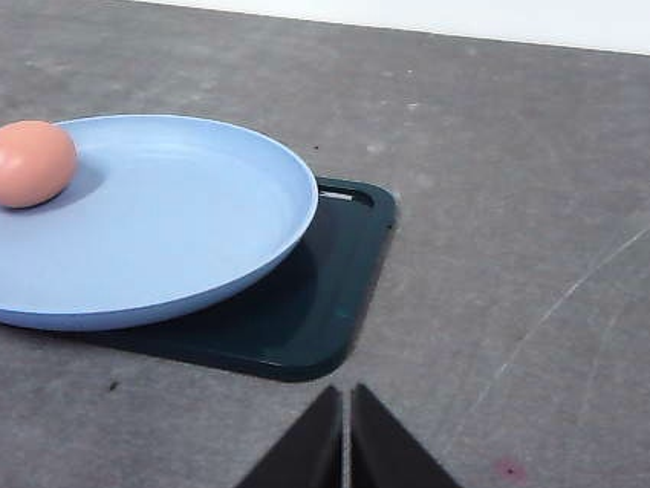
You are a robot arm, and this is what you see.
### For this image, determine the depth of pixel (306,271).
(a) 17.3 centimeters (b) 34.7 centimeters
b

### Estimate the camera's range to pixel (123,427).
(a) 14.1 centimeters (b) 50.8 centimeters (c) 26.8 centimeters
c

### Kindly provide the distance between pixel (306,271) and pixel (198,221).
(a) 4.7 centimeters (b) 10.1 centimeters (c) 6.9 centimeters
c

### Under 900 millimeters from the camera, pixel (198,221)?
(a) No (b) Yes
b

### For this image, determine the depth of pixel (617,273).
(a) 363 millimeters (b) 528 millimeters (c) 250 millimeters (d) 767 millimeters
a

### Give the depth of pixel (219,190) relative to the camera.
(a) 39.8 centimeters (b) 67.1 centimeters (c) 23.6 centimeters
a

